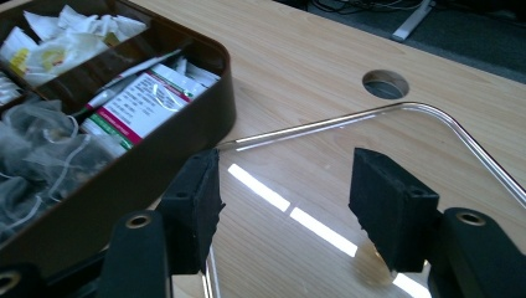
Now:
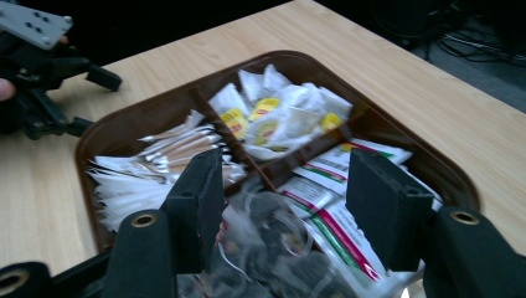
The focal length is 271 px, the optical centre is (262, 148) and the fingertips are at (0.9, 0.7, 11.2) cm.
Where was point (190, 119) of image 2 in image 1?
out of view
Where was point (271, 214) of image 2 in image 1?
[36, 118]
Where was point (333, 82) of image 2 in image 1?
[128, 9]
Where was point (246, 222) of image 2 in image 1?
[10, 133]
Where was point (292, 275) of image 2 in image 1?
[49, 157]
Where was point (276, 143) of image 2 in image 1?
[61, 68]
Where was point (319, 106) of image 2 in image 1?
[112, 30]
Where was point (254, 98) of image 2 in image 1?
[47, 37]
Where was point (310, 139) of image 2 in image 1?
[93, 56]
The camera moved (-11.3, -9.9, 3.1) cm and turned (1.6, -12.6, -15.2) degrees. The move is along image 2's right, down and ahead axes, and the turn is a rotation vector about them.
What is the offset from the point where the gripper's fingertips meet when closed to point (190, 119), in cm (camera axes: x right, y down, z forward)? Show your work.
Match in image 1: out of view, so can't triangulate
Estimated depth: about 27.7 cm
Right of the camera = (x - centre x) * depth / focal length = (190 - 262) * 27.7 / 271 = -7.4 cm
Down from the camera = (y - centre y) * depth / focal length = (119 - 148) * 27.7 / 271 = -3.0 cm
Offset = (right, down, depth) - fingertips = (-7.4, -3.0, 27.7) - (0.9, 0.7, 11.2) = (-8.3, -3.7, 16.5) cm
Between the fingers? no
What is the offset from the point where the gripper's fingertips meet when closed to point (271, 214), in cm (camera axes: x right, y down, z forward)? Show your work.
Match in image 1: (36, 118)
Lens distortion: small
With the camera's turn undone = (36, 118) rotated by (-1.6, 12.6, 15.2) degrees = (135, 86)
Parallax in x = 135 - 271 = -136 px
Pixels from centre = 135 - 262 = -127 px
Depth = (focal length * move right - pixels from centre * move ahead) / parallax = (271 * (-11.3) - (-127) * 3.1) / (-136) = (-3062.3 - (-393.7)) / (-136) = -2668.6 / (-136) = 19.6 cm
Right of the camera = (x - centre x) * depth / focal length = (271 - 262) * 19.6 / 271 = 0.7 cm
Down from the camera = (y - centre y) * depth / focal length = (214 - 148) * 19.6 / 271 = 4.8 cm
Offset = (right, down, depth) - fingertips = (0.7, 4.8, 19.6) - (0.9, 0.7, 11.2) = (-0.2, 4.1, 8.4) cm
Between the fingers? no
